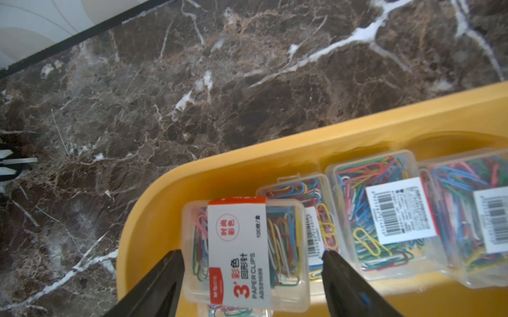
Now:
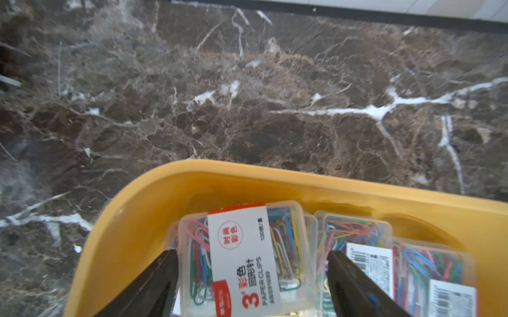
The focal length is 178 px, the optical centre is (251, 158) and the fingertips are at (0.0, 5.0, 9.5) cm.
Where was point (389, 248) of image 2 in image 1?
[416, 176]
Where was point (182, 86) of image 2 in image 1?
[161, 100]
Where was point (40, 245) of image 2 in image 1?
[104, 281]
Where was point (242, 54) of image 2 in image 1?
[203, 41]
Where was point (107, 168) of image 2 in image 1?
[127, 201]
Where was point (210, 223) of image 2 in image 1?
[209, 213]
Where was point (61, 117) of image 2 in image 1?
[77, 172]
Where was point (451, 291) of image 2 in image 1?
[504, 196]
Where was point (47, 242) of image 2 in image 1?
[108, 277]
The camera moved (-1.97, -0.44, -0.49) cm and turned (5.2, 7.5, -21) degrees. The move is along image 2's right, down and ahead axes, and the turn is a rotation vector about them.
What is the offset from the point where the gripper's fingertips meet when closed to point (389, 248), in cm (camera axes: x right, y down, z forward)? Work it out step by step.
Same point in image 1: (416, 176)
Lens distortion: small
Corrected for the turn = (416, 176) rotated by (-5.2, -7.5, 21) degrees = (363, 240)
Parallax in x = 363 - 389 = -26 px
Pixels from centre = 363 - 251 = 112 px
Depth = (focal length × move right - pixels from centre × move ahead) / parallax = (178 × (-1.97) - 112 × (-0.49)) / (-26) = (-350.66 - (-54.88)) / (-26) = -295.78 / (-26) = 11.4 cm
Right of the camera ≈ 8.9 cm
Down from the camera ≈ 5.4 cm
From the fingertips = (right, down, depth) - fingertips = (8.9, 5.4, 11.4) - (0.0, 5.0, 9.5) = (8.9, 0.4, 1.9) cm
Between the fingers? no
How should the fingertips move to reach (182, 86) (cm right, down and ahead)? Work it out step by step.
Same point in image 1: (161, 100)
Lens distortion: small, but non-square pixels can throw off triangulation
Estimated depth ≈ 16.3 cm
Right of the camera ≈ -6.3 cm
Down from the camera ≈ -6.2 cm
From the fingertips = (right, down, depth) - fingertips = (-6.3, -6.2, 16.3) - (0.0, 5.0, 9.5) = (-6.3, -11.2, 6.8) cm
Between the fingers? no
